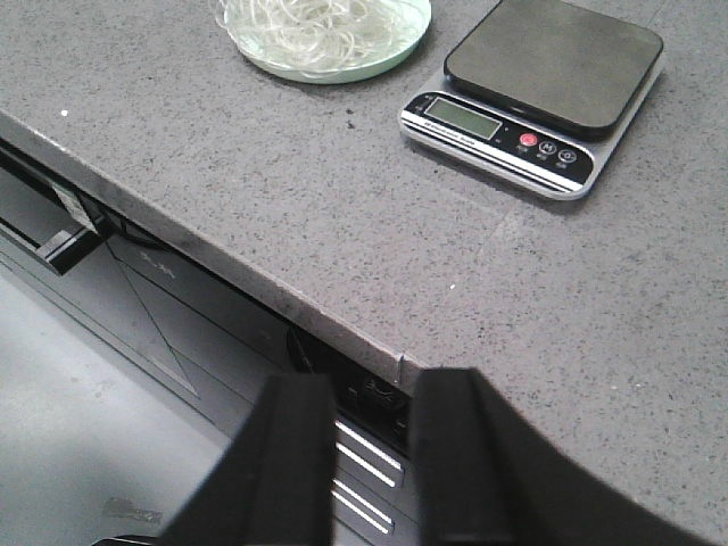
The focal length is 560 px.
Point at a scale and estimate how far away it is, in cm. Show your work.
Location: (537, 97)
Edges: (452, 50), (627, 127)
Size in pixels = √((627 − 452)² + (127 − 50)²) = 191 px
Physical size ≈ 14.2 cm
Distance from the camera = focal length × physical size / size in pixels = 560 × 14.2 / 191 = 41.6 cm
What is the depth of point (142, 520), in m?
1.108
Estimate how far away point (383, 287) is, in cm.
35.4
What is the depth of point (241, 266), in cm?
37.0
